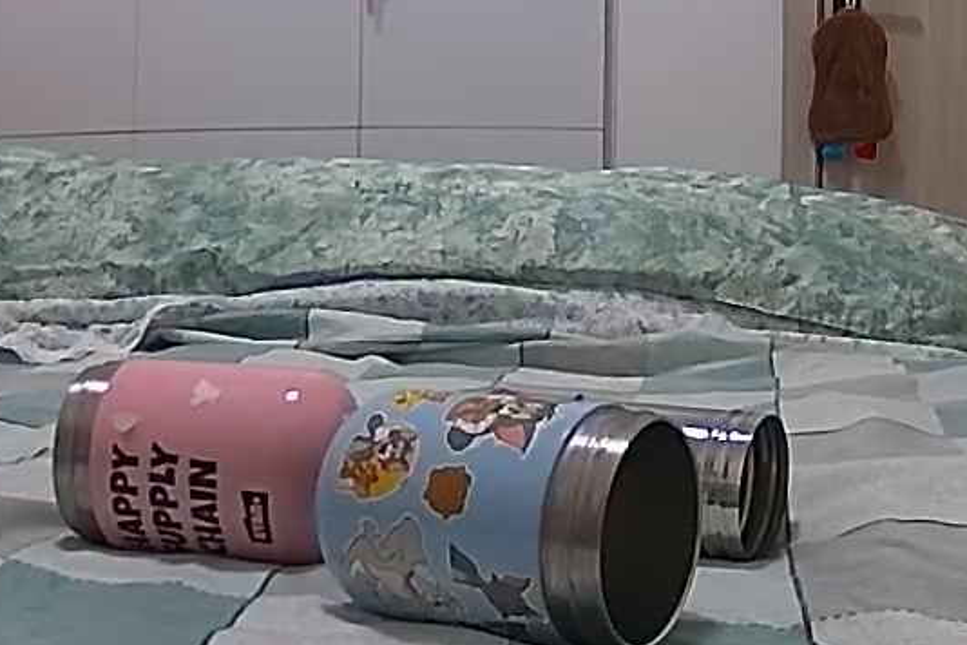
the blue cartoon cup, width
Answer in centimetres.
7.5 cm, roughly.
camera to the blue cartoon cup distance pls
Answer in centimetres.
The depth is 41.5 cm.
